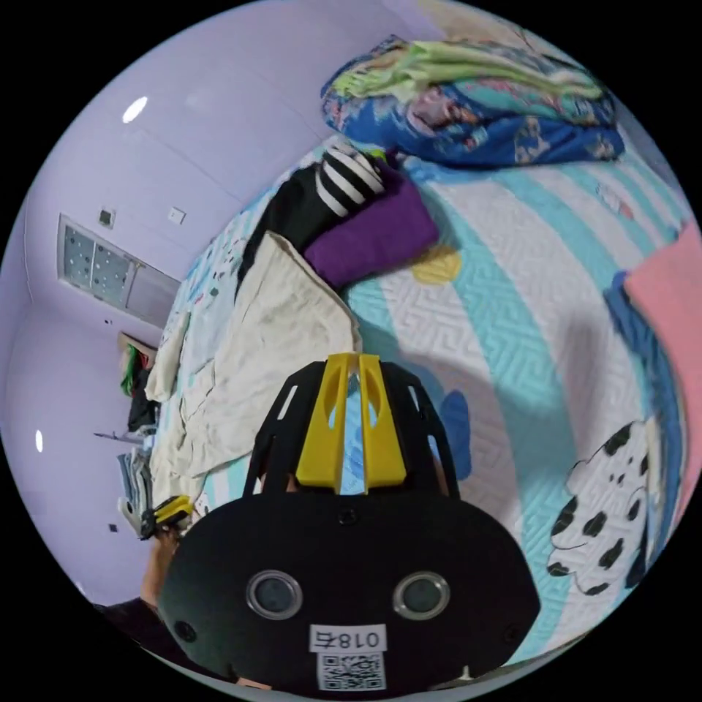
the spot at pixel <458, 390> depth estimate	0.169 meters
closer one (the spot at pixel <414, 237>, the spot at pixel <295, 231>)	the spot at pixel <414, 237>
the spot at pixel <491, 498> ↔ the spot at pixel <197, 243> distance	1.727 meters
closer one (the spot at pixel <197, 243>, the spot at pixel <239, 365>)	the spot at pixel <239, 365>
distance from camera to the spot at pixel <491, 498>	0.126 meters
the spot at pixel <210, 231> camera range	0.985 meters
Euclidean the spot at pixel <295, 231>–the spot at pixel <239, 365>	0.247 meters
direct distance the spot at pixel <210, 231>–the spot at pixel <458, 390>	1.549 meters
